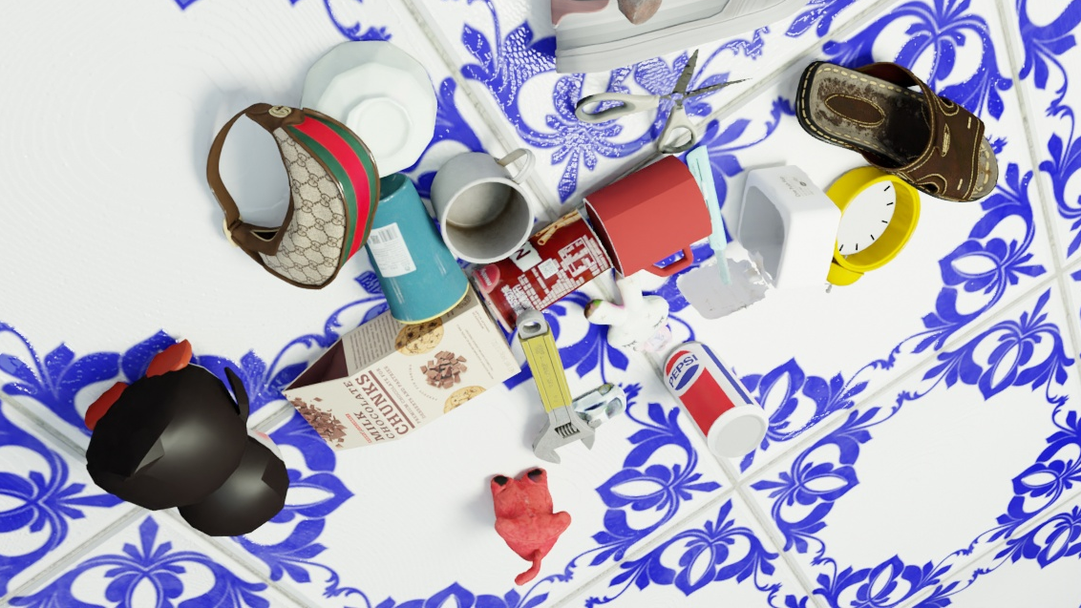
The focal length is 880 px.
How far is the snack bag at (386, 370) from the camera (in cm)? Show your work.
Edges: (306, 421), (493, 318)
Actual size across the view ≈ 20.9 cm
Size in the image = √((493 − 306)² + (421 − 318)²) = 213 px
Distance from the camera = focal length × actual size ÷ size in the image = 880 × 20.9 ÷ 213 = 86.3 cm
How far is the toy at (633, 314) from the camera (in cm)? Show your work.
Edges: (615, 282), (670, 337)
Actual size across the view ≈ 8.3 cm
Size in the image = √((670 − 615)² + (337 − 282)²) = 78 px
Distance from the camera = focal length × actual size ÷ size in the image = 880 × 8.3 ÷ 78 = 93.6 cm
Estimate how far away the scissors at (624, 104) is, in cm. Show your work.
Edges: (575, 115), (745, 80)
Actual size across the view ≈ 15.7 cm
Size in the image = √((745 − 575)² + (115 − 80)²) = 174 px
Distance from the camera = focal length × actual size ÷ size in the image = 880 × 15.7 ÷ 174 = 79.4 cm
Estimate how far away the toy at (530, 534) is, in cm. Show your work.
Edges: (496, 475), (535, 577)
Actual size across the view ≈ 12.5 cm
Size in the image = √((535 − 496)² + (577 − 475)²) = 109 px
Distance from the camera = focal length × actual size ÷ size in the image = 880 × 12.5 ÷ 109 = 100.9 cm
